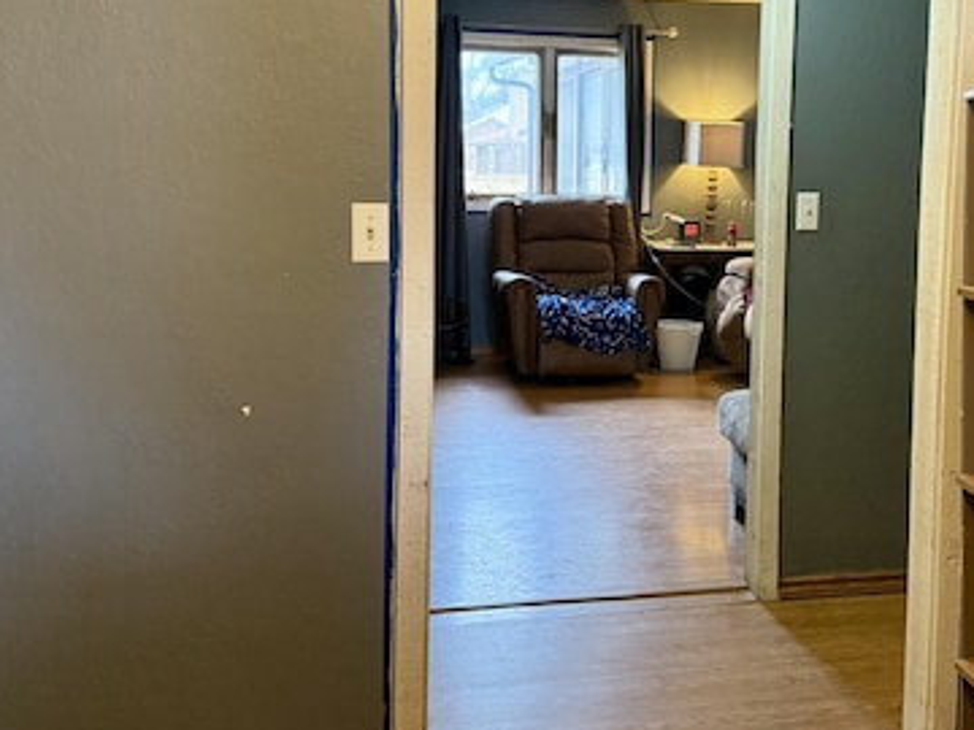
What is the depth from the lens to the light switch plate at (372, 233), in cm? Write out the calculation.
Edges: (370, 202), (370, 264)
Real size parallel to the image plane ≈ 11.3 cm
Size in the image = 264 - 202 = 62 px
Focal length ≈ 1140 px
Distance from the camera = focal length · real size / size in the image = 1140 · 11.3 / 62 = 207.8 cm
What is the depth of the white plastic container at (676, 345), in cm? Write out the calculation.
Edges: (679, 319), (679, 373)
Real size parallel to the image plane ≈ 31.8 cm
Size in the image = 373 - 319 = 54 px
Distance from the camera = focal length · real size / size in the image = 1140 · 31.8 / 54 = 671.3 cm
